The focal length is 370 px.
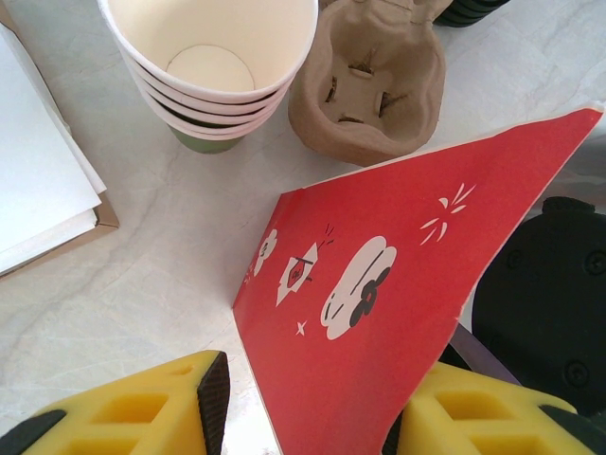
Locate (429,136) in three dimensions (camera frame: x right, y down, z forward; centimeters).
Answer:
(9.5, -6.7, 26.8)

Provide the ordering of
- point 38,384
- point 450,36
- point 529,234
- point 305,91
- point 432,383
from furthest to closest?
point 450,36, point 38,384, point 305,91, point 529,234, point 432,383

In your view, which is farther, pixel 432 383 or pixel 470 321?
pixel 470 321

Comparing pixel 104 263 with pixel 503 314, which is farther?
pixel 104 263

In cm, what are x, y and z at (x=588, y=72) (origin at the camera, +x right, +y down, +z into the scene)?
(33.6, -18.0, 42.5)

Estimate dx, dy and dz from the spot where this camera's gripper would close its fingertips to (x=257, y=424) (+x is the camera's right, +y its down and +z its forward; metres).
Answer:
(-0.036, 0.134, 0.227)

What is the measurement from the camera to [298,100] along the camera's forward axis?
25.5cm

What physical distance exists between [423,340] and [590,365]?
47mm

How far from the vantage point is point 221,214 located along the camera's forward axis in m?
0.316

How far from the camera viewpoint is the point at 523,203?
67 mm

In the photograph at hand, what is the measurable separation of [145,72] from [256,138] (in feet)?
0.580

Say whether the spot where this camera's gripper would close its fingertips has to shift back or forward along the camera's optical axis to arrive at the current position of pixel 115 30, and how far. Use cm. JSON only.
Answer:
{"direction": "forward", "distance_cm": 4.6}

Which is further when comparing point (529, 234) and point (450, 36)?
point (450, 36)

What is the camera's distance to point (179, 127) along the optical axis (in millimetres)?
203

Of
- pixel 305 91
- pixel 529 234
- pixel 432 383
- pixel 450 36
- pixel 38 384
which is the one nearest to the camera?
pixel 432 383

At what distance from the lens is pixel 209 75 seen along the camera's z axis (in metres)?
0.249

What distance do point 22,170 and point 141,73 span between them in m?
0.127

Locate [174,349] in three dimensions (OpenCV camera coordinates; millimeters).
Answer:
(-101, 99, 304)

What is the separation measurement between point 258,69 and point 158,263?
0.557 feet

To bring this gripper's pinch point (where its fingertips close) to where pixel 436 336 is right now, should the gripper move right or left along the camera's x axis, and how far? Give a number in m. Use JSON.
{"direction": "right", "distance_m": 0.026}

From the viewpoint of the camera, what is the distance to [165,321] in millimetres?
303

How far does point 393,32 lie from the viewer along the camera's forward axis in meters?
0.268

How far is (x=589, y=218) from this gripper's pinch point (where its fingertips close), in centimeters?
8.3

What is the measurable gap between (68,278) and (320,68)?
0.245 m

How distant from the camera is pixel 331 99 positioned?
291 millimetres

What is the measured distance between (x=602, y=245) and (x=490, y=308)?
3.9 centimetres

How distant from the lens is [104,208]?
0.907ft
